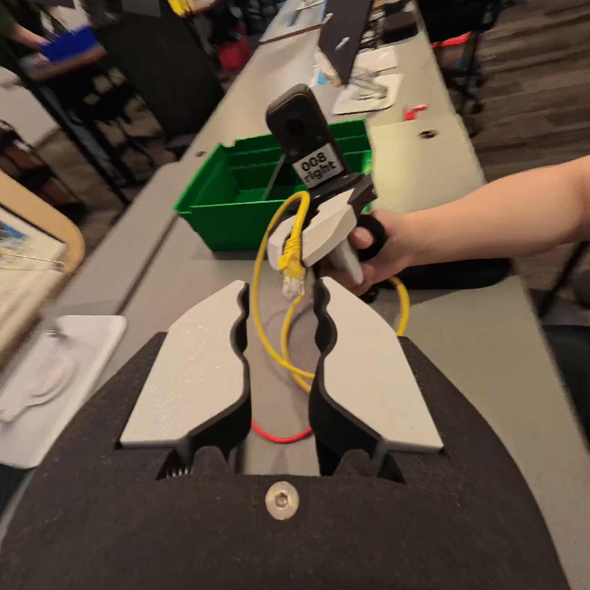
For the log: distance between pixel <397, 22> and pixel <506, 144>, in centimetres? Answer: Roughly 100.4 centimetres.
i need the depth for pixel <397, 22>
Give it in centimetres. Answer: Roughly 109.2 centimetres.
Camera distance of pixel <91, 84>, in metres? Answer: Roughly 2.285 metres.
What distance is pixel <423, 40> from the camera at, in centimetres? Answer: Roughly 103.5 centimetres.
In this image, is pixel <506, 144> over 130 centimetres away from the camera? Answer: Yes.
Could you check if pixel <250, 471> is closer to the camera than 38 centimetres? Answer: Yes.
